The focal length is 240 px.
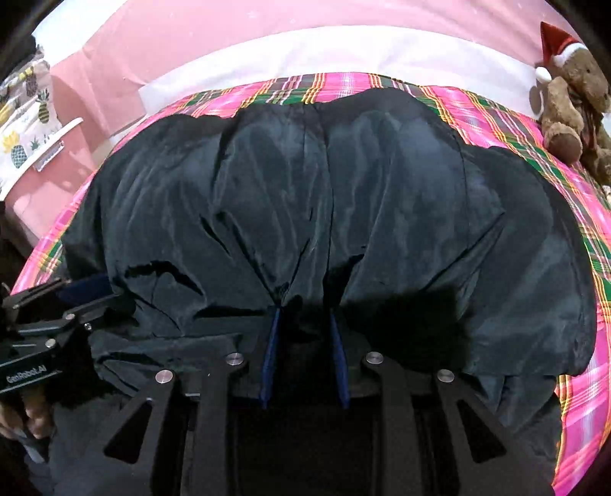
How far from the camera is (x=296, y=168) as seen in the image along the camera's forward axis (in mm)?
117

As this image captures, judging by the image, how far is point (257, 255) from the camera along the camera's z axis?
0.379 feet

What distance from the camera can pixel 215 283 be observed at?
0.387 ft

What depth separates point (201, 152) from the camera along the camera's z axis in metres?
0.125

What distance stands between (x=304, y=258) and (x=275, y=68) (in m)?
0.689

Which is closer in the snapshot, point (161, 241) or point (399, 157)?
point (399, 157)

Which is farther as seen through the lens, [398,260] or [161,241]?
[161,241]

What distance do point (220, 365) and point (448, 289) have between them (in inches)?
4.08

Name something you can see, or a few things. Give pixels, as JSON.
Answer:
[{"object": "pineapple-print cloth", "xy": [23, 125]}]

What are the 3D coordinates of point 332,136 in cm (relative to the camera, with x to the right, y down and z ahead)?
(1.6, -6.7, 11.8)

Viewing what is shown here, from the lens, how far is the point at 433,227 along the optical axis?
98 millimetres

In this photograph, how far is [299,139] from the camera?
0.120 meters

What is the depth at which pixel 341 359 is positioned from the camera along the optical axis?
7.5 cm

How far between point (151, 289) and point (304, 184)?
11.4 centimetres

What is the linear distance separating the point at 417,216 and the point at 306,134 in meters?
0.074

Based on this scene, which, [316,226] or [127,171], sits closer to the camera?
[316,226]

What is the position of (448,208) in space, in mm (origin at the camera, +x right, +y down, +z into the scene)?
(69, -23, 95)

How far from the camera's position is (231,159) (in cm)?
11.9
